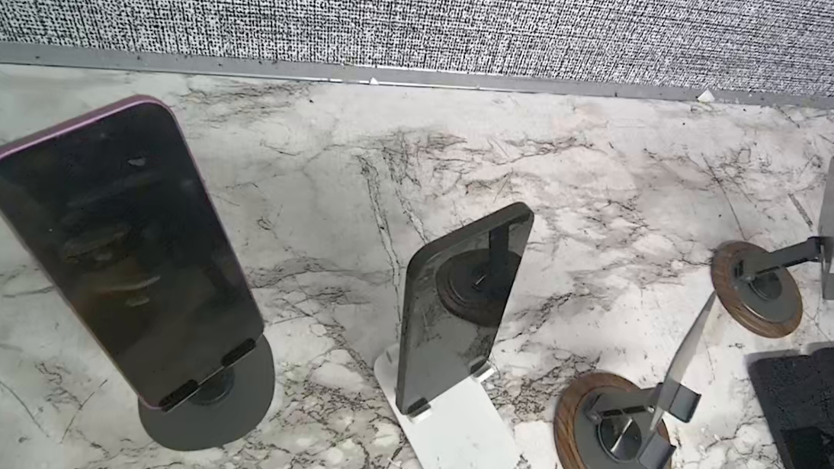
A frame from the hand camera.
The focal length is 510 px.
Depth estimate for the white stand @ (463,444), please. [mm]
356 mm
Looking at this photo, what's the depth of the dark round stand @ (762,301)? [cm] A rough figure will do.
48 cm
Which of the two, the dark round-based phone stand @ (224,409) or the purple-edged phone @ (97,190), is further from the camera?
the dark round-based phone stand
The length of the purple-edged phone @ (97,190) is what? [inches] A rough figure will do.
6 in
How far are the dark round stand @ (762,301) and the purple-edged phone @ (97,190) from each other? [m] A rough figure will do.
0.52 m
